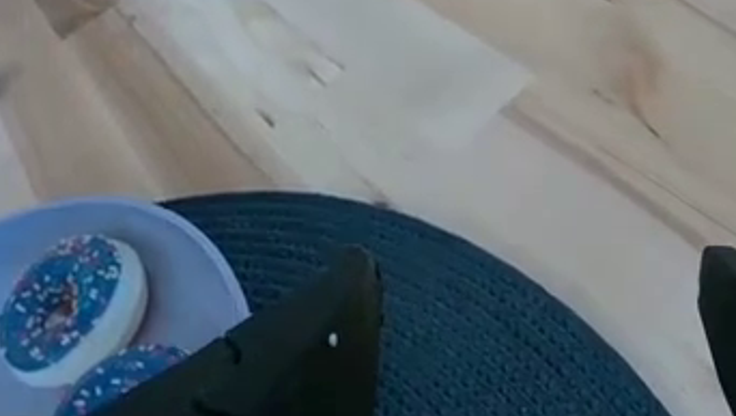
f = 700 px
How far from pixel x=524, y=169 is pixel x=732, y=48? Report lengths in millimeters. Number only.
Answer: 82
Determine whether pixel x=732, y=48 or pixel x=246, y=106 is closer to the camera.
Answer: pixel x=732, y=48
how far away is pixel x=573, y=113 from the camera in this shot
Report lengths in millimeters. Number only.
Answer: 229
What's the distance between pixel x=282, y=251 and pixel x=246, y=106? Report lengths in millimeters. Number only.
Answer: 81
